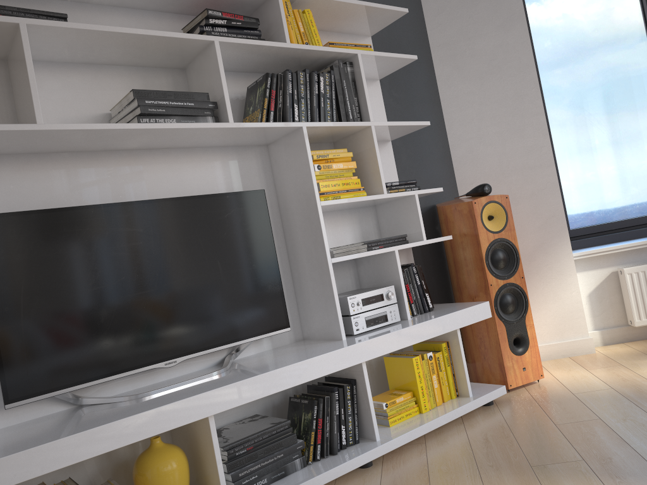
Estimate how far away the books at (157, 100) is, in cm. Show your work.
Edge pixels: (111, 116), (216, 102)
True span ≈ 42.0 cm
Span in the image = √((216 - 111)² + (116 - 102)²) = 106 px
Focal length ≈ 560 px
Distance = focal length · true span / span in the image = 560 · 42.0 / 106 = 221.9 cm
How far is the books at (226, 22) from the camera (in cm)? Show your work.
Edge pixels: (182, 28), (259, 23)
True span ≈ 33.3 cm
Span in the image = √((259 - 182)² + (28 - 23)²) = 77 px
Distance = focal length · true span / span in the image = 560 · 33.3 / 77 = 242.2 cm
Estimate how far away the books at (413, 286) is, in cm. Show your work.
Edge pixels: (405, 264), (420, 314)
True span ≈ 25.7 cm
Span in the image = √((420 - 405)² + (314 - 264)²) = 52 px
Distance = focal length · true span / span in the image = 560 · 25.7 / 52 = 276.8 cm
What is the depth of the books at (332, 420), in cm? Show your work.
Edge pixels: (312, 385), (336, 454)
True span ≈ 30.2 cm
Span in the image = √((336 - 312)² + (454 - 385)²) = 73 px
Distance = focal length · true span / span in the image = 560 · 30.2 / 73 = 231.7 cm
